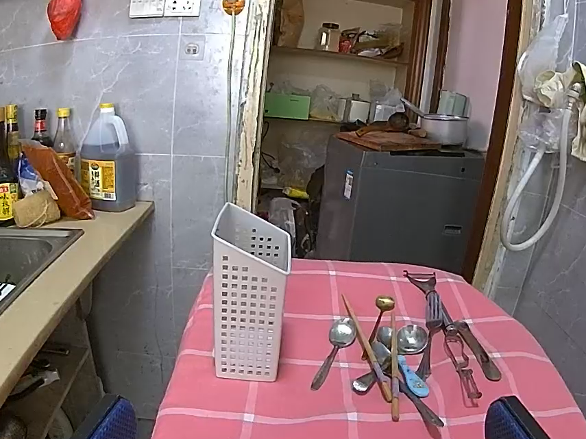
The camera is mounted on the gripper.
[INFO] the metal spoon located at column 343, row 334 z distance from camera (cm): 54.4
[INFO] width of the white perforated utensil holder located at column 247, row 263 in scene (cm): 7.0
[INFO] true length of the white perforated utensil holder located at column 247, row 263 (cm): 19.1
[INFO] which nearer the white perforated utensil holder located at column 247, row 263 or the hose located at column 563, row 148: white perforated utensil holder
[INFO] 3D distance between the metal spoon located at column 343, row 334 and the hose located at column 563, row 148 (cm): 75.5
